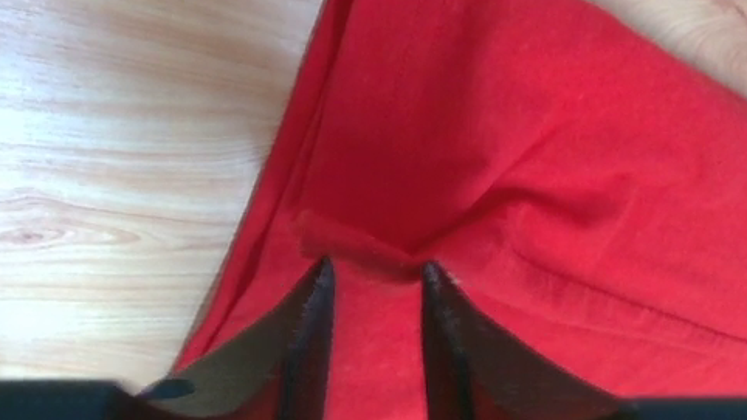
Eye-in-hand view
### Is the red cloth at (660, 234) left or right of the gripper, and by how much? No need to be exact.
right: 12 centimetres

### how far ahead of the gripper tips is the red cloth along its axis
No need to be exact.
7 centimetres

